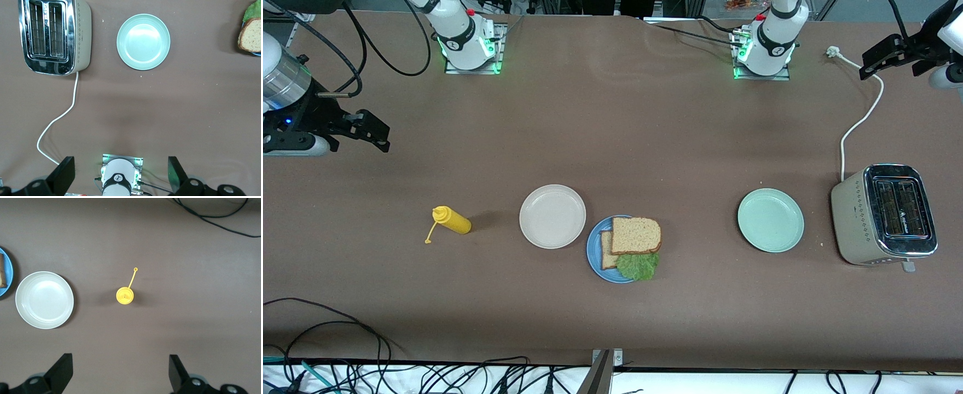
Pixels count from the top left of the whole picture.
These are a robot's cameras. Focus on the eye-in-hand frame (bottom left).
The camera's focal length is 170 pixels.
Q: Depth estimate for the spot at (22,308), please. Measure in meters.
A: 0.573
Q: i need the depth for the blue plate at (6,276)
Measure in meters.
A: 0.576
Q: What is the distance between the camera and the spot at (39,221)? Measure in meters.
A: 0.573
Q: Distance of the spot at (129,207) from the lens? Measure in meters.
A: 0.574
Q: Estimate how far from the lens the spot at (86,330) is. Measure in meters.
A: 0.599
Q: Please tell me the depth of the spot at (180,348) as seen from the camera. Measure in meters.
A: 0.605
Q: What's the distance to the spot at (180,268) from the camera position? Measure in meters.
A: 0.588
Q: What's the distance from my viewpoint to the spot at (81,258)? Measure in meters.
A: 0.583
